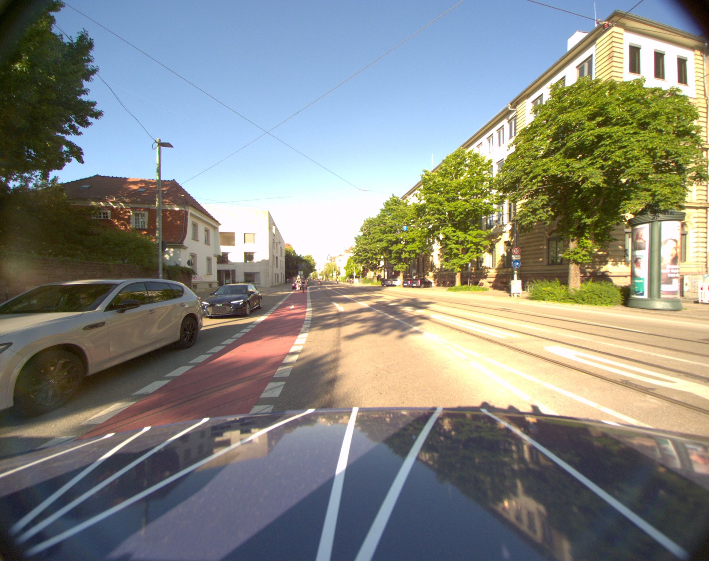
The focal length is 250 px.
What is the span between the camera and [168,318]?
5332mm

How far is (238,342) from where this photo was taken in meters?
6.89

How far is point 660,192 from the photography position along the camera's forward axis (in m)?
10.7

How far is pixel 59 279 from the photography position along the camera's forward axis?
994cm

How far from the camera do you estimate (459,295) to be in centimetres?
2294

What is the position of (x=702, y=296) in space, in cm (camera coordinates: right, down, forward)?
(1795, 70, 1289)

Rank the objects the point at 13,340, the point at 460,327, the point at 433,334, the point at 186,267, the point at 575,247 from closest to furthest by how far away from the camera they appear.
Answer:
the point at 13,340
the point at 433,334
the point at 460,327
the point at 575,247
the point at 186,267

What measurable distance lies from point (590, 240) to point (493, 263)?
1679cm

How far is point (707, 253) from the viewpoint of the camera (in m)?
19.1

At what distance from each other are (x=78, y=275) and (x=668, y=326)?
75.0 feet

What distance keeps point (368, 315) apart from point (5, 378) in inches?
364

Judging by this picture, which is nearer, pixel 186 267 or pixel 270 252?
pixel 186 267

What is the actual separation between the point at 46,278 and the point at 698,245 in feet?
129

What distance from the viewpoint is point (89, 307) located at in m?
4.68

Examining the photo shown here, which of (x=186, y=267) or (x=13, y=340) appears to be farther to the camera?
(x=186, y=267)

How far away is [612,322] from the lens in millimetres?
9158

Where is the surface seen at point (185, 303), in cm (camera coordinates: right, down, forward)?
(-419, 50, 612)

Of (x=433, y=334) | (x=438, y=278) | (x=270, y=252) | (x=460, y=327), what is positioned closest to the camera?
(x=433, y=334)

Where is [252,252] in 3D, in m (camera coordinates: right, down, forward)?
(-18.32, -5.46, 44.06)

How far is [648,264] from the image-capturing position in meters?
11.5

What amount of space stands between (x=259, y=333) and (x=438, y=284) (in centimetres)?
3691

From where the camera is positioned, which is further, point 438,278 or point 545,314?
point 438,278

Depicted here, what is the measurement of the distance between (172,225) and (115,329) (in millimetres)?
21621
